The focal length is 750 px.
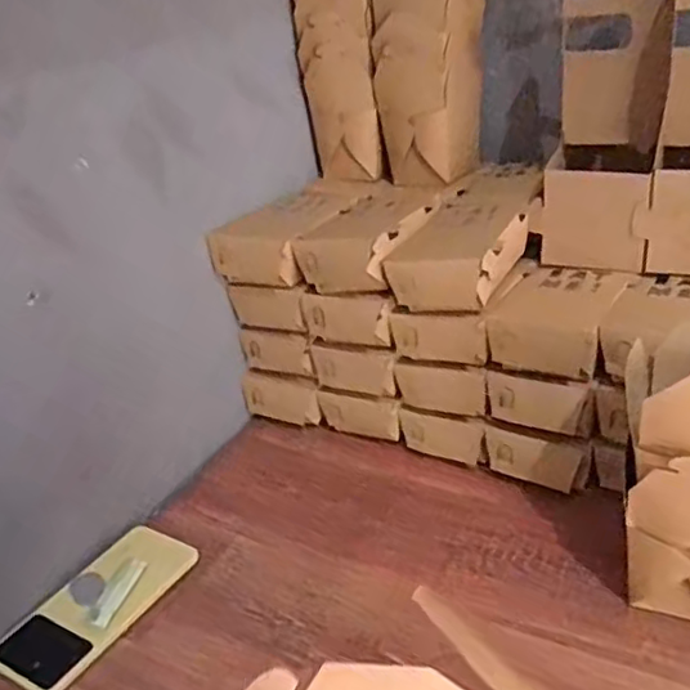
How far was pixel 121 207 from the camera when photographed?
688 mm

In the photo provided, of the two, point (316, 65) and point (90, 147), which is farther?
point (316, 65)

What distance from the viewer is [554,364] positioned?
1.992ft

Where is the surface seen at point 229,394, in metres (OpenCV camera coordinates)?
(-0.121, 0.052, 0.785)

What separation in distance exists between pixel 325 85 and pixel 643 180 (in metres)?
0.35

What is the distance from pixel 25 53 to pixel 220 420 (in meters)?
0.38

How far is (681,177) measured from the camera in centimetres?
62.1

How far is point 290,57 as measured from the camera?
80.6cm

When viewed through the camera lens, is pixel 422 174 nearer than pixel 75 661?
No

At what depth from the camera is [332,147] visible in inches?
32.84

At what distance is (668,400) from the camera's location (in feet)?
1.51

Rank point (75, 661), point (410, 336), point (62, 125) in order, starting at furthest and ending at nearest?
point (410, 336) > point (62, 125) > point (75, 661)

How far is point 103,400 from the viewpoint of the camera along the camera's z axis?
687mm

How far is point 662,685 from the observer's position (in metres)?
0.49

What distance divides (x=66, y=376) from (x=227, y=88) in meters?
0.33

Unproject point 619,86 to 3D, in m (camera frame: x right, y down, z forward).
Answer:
(0.252, -0.237, 0.694)

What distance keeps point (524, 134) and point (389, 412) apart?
355 millimetres

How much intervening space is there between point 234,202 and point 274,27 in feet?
0.60

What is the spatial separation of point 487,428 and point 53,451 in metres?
0.38

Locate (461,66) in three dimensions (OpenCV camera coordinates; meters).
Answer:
(0.117, -0.280, 0.761)

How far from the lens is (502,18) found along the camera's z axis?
0.79m

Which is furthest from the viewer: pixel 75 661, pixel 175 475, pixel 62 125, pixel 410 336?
pixel 175 475

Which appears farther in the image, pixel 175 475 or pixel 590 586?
pixel 175 475
